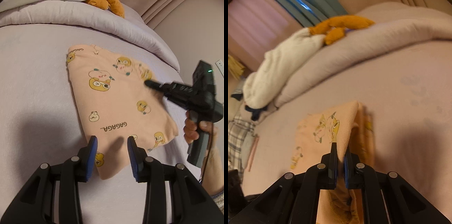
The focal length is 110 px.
How far is the small peach garment at [113, 106] from where the picture was taken?
A) 0.09 metres B) 0.36 metres C) 0.15 metres D) 0.23 metres
C
Along the viewing direction, how far away is pixel [120, 162]?
A) 0.03 metres B) 0.05 metres C) 0.13 metres D) 0.08 metres
C
So which is further, pixel [28, 86] or pixel [158, 62]?
A) pixel [28, 86] B) pixel [158, 62]
B
Could you check if pixel [94, 120] is closer to the camera than 0.067 metres?
A) No B) Yes
A
Of the two, pixel [164, 140] and pixel [176, 70], which is closest to the camera?
A) pixel [164, 140] B) pixel [176, 70]
A
Need depth of pixel [172, 136] from the camera.
A) 0.18 metres B) 0.09 metres
A
Pixel [172, 136] to the small peach garment at [113, 106], how far?
A) 0.20 metres B) 0.13 metres
B
